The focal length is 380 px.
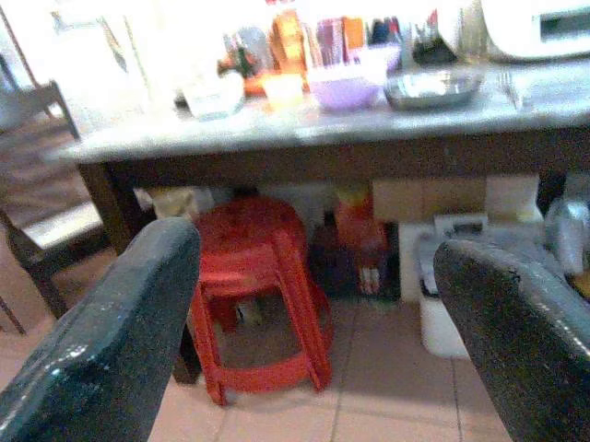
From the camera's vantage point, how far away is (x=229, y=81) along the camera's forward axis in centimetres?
78.9

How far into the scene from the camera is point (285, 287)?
81.0 centimetres

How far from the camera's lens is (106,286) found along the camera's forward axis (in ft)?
0.218

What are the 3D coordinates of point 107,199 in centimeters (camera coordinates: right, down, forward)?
(-38.7, -4.1, 75.7)

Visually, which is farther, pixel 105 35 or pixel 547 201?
pixel 105 35

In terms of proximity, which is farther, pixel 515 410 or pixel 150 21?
pixel 150 21

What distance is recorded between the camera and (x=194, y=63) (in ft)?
3.917

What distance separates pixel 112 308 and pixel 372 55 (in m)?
0.933

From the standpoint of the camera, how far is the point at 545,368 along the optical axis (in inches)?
2.47

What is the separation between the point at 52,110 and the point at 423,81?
1207 millimetres

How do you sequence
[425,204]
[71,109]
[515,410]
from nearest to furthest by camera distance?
[515,410] < [425,204] < [71,109]

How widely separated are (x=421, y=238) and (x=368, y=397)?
1.432ft

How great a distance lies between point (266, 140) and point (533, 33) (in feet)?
1.929

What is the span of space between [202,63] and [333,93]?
2.578 ft

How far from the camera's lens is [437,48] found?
921 mm

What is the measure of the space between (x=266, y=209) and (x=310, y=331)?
30.6cm

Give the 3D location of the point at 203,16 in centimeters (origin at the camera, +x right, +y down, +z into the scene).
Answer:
(-29.2, -62.4, 114.4)

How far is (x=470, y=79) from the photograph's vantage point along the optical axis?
0.585 m

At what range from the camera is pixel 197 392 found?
1.006 m

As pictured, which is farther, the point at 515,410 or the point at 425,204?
the point at 425,204

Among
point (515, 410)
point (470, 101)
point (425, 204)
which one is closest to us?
point (515, 410)

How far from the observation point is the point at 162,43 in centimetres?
115.7

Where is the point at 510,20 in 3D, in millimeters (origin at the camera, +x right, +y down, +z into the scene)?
(425, -400, 750)
